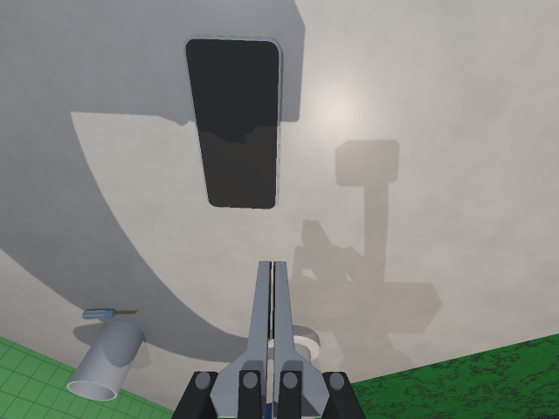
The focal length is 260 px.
Compute the depth of the screwdriver near <102, 313> in camera coordinates.
Answer:
389 mm.
what depth is the mug near <106, 361> at
Answer:
372 mm.
Could you check which is nearer to the camera, the phone near <237, 117> or the surface at <248, 217>?
Answer:
The phone near <237, 117>.
Camera-to-surface at <475, 28> range?
Answer:
186 mm.
Estimate the distance between the camera and the surface at <393, 180>.
Answer:
258 mm.
Which object lies further away from the lens, the surface at <94, 1> or the surface at <447, 402>?
Answer:
The surface at <447, 402>.
distance from camera to the surface at <10, 158>?
Answer:
257 mm.
